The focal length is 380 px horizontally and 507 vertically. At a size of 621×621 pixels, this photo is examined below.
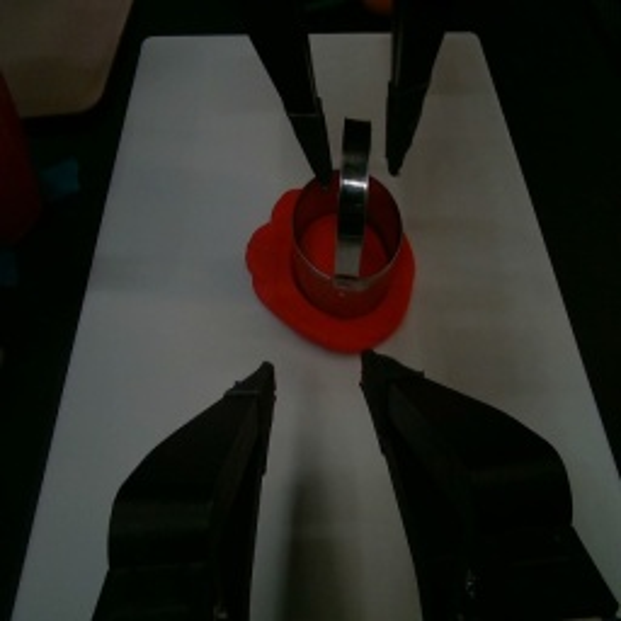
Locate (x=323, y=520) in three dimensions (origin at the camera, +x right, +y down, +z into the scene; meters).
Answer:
(0.005, 0.069, 0.171)

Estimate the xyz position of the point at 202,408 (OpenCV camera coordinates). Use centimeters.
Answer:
(-5.6, 3.5, 19.0)

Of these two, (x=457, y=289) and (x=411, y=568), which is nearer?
(x=411, y=568)

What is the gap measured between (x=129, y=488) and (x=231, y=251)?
163 mm

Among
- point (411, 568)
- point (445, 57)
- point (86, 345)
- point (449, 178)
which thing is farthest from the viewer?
point (445, 57)

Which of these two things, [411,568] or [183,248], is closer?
[411,568]

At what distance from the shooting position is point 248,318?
0.687 ft

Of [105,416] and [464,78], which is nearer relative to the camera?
[105,416]

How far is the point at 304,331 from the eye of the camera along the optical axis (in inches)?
7.85

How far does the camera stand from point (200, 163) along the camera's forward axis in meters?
0.252

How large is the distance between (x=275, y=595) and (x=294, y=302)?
10.5 cm

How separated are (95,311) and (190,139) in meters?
0.109

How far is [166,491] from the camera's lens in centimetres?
7.2

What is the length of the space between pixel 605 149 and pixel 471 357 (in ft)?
0.561

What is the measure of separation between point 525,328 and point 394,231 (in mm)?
85

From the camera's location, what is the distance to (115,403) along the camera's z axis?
0.191 meters

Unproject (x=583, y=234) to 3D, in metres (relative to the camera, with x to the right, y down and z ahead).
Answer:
(0.170, -0.039, 0.236)

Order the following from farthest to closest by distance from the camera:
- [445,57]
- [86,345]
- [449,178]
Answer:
[445,57] → [449,178] → [86,345]

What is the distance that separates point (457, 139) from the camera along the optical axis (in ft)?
0.867

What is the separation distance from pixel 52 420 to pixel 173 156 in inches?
5.59

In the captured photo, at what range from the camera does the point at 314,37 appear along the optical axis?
303 millimetres

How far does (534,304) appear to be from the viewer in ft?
0.709

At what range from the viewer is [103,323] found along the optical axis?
208mm
